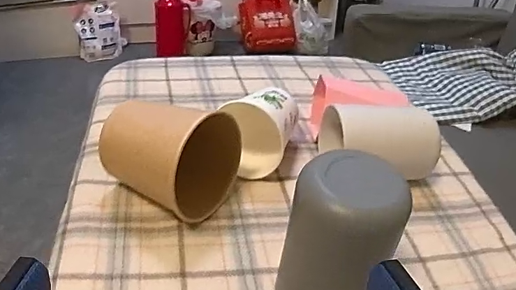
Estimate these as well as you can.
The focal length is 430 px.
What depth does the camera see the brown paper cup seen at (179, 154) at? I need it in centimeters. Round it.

~29 centimeters.

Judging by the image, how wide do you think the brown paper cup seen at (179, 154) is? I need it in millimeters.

~73 millimeters.

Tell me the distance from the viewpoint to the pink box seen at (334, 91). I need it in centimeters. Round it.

~40 centimeters.

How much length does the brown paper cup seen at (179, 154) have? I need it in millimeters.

~117 millimeters.

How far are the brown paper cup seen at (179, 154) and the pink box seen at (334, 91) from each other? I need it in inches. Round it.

~7 inches.

